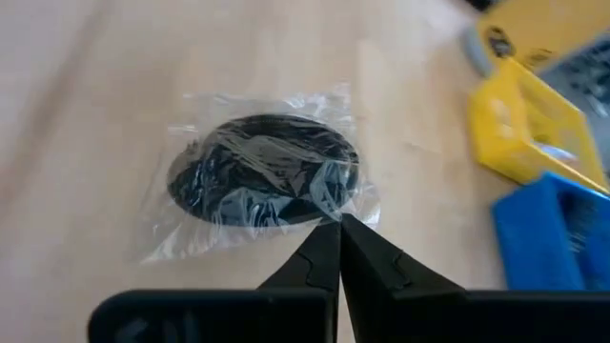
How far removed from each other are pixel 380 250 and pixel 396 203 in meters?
0.172

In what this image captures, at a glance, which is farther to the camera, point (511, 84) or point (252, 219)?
point (511, 84)

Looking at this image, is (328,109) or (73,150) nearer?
(73,150)

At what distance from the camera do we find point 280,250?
17.8 centimetres

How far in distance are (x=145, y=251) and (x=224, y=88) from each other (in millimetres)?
108

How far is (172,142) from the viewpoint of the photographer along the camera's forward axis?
169 millimetres

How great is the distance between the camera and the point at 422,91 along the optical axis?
316 mm

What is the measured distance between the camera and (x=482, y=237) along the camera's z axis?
280 millimetres

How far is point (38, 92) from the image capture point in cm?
14.5

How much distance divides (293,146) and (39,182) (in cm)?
11.4

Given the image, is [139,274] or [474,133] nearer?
[139,274]

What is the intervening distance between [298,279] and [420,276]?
2.5 centimetres

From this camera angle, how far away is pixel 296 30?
252 millimetres

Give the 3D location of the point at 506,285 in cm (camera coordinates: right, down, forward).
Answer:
(17.8, 9.9, 27.2)

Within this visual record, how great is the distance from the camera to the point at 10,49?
14.5cm

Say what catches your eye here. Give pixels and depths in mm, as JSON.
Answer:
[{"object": "black puff", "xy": [262, 181], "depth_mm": 151}]

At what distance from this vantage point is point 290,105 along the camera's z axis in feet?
0.717

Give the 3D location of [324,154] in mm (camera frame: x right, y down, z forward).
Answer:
(9, -10, 157)
